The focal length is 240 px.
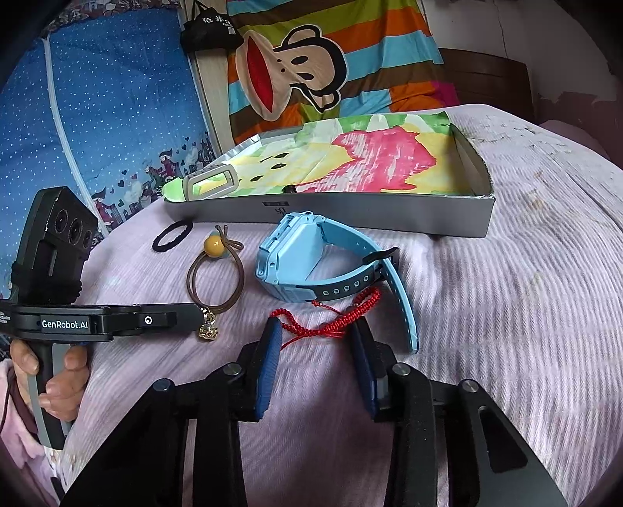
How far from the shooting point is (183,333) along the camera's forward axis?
0.15 metres

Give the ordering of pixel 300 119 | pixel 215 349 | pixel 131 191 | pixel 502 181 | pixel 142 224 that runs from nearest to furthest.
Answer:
pixel 215 349 → pixel 502 181 → pixel 142 224 → pixel 131 191 → pixel 300 119

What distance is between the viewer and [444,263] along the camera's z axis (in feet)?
0.41

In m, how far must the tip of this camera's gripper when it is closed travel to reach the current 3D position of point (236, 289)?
0.07

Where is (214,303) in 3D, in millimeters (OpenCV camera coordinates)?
(-71, 29, 160)

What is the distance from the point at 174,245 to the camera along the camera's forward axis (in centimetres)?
21.9

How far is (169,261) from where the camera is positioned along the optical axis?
7.94 inches

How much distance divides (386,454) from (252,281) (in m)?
0.13

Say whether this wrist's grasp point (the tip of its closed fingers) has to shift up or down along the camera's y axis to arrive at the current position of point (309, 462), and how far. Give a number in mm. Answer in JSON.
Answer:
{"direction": "down", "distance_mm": 47}

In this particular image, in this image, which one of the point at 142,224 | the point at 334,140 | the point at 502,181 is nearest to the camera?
the point at 502,181

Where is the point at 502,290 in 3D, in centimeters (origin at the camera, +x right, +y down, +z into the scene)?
(9.5, 1.4, 9.1)

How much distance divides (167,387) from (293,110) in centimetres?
134.1

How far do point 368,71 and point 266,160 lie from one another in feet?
3.86

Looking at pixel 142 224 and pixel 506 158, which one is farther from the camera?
pixel 142 224

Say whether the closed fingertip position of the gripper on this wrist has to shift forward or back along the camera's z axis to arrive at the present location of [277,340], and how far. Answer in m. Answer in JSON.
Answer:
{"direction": "back", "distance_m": 0.024}

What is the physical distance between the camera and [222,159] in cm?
34.7

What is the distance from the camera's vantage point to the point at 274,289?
13.7cm

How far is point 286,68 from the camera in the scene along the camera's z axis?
105.1 cm

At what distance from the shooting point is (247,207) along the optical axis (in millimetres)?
199

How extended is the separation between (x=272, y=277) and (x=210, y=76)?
1502 mm

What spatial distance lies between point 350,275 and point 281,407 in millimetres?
73

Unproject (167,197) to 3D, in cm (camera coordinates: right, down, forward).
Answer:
(-18.5, -8.4, 25.7)

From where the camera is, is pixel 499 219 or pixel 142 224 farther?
pixel 142 224

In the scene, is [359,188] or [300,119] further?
[300,119]

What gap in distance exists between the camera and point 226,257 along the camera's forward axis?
185mm

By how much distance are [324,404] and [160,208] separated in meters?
0.34

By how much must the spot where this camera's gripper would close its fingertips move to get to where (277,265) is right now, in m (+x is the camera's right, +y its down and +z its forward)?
(-0.021, -0.035, 0.003)
